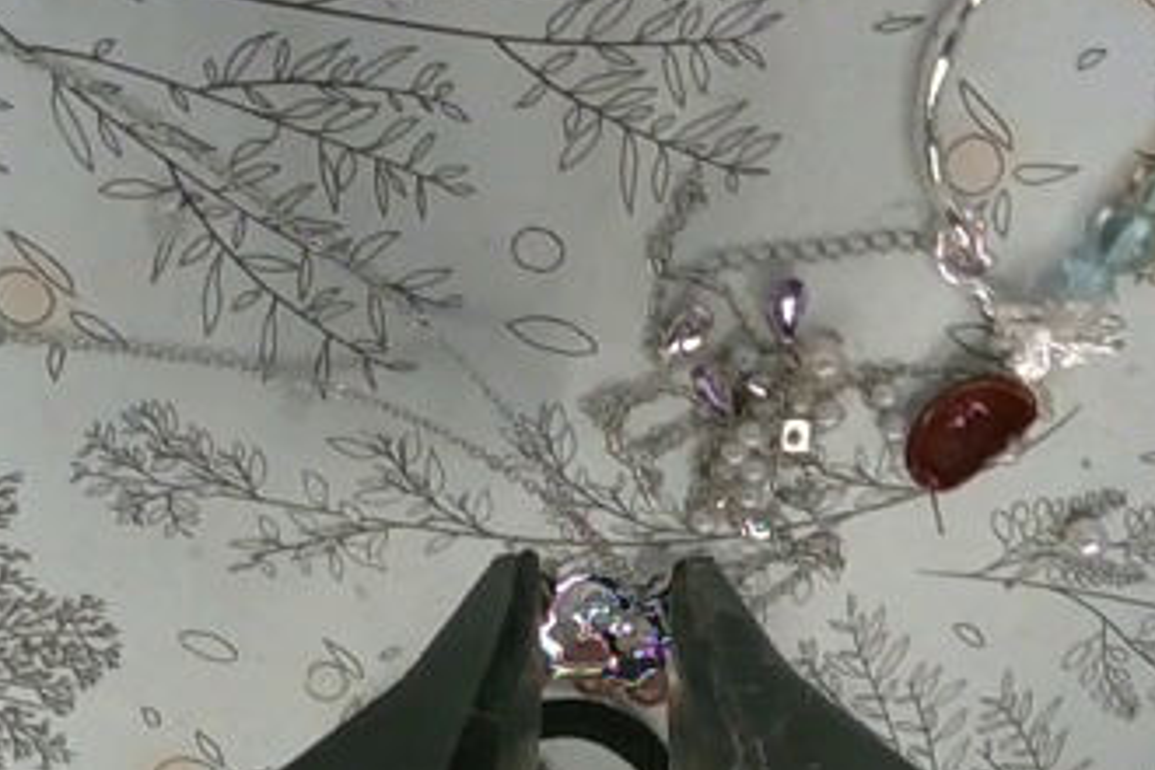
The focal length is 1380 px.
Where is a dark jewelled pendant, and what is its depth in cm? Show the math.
Location: (971, 425)
Opposite edges: (914, 480), (1015, 378)
Span in pixels = sqrt((1015 - 914)^2 + (480 - 378)^2) = 144 px
Real span: about 1.8 cm
Distance = focal length * real span / span in pixels = 1380 * 1.8 / 144 = 17.2 cm
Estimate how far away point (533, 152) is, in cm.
16.4
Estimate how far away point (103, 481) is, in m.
0.17
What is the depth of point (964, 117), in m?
0.17
